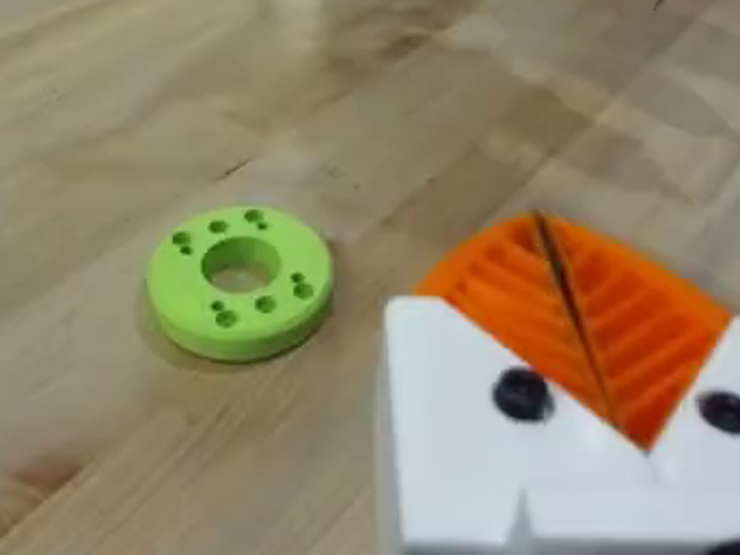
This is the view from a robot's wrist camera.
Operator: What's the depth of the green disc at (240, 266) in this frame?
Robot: 398 mm.
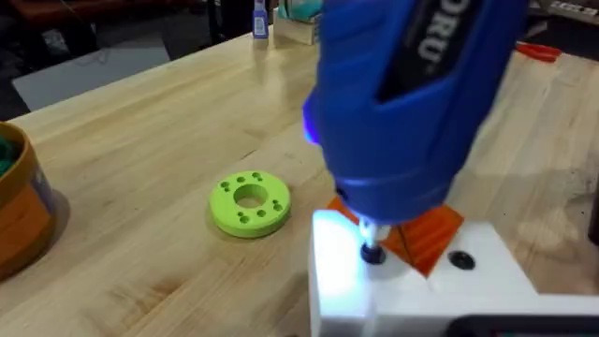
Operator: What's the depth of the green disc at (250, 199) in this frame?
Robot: 397 mm.
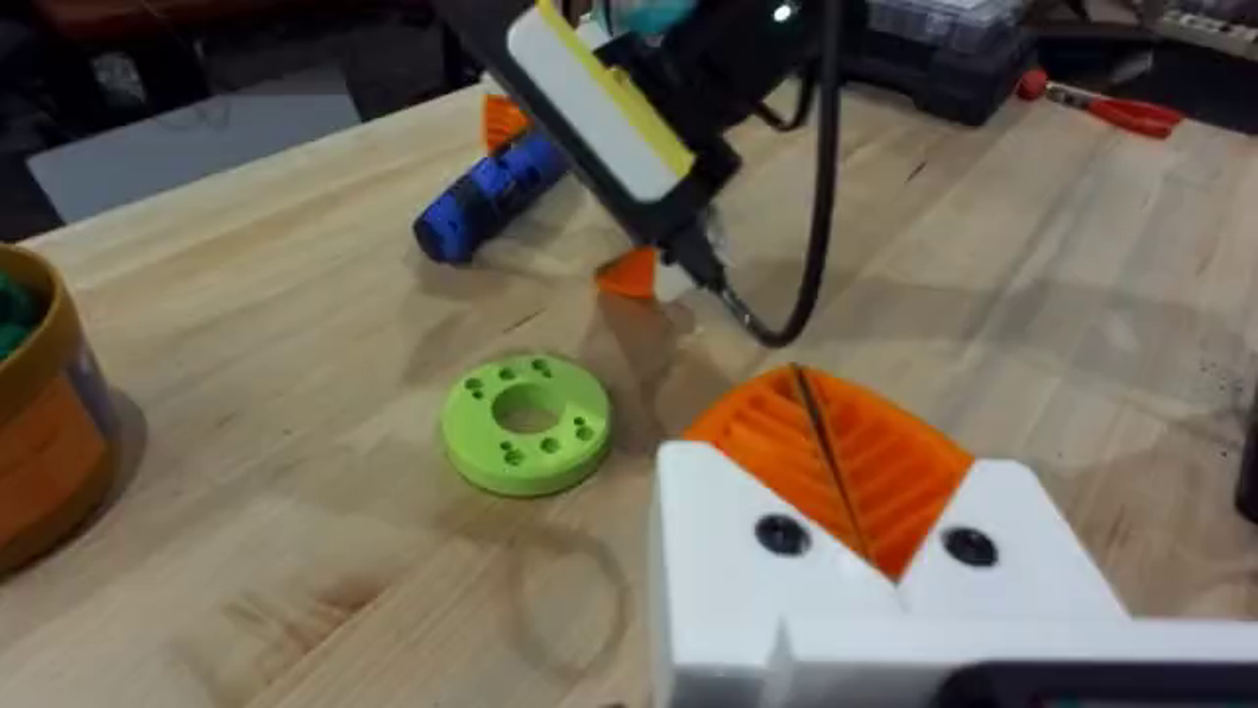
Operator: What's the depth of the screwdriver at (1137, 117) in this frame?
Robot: 749 mm.
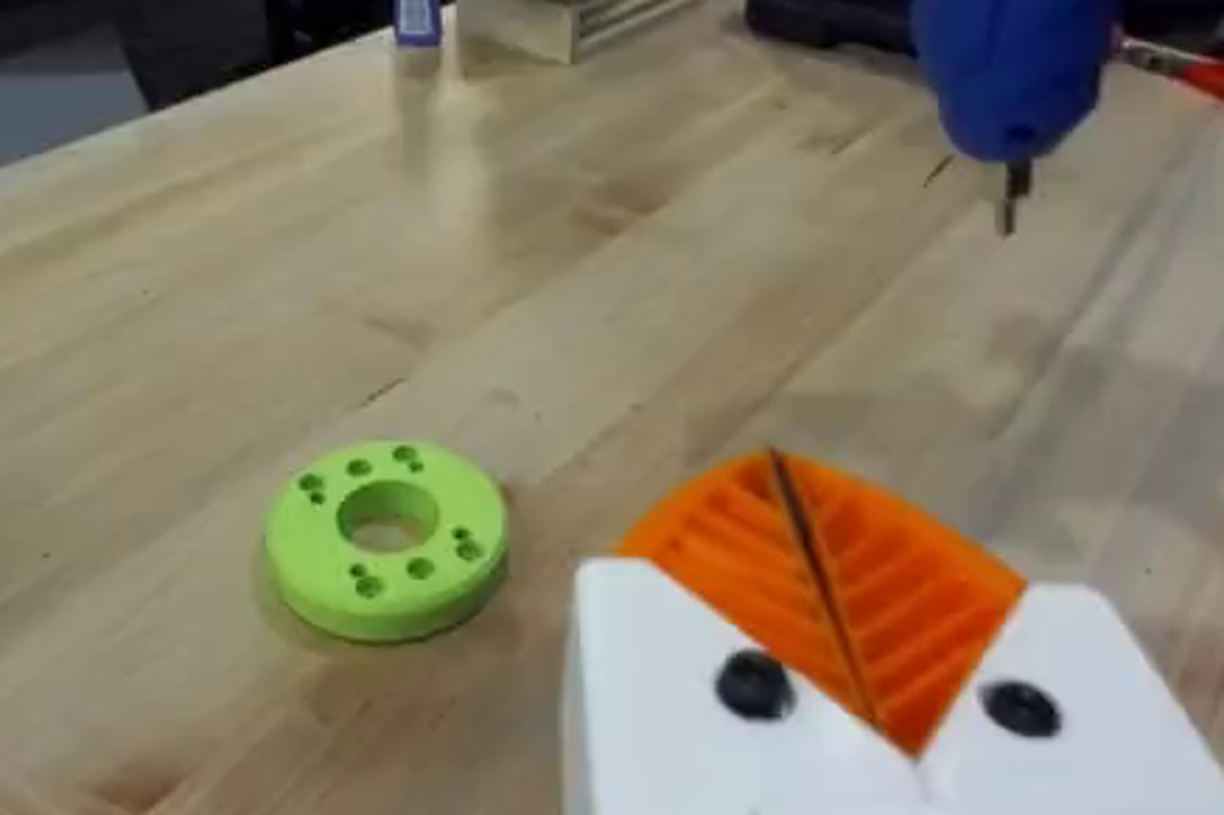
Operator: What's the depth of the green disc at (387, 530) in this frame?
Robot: 396 mm.
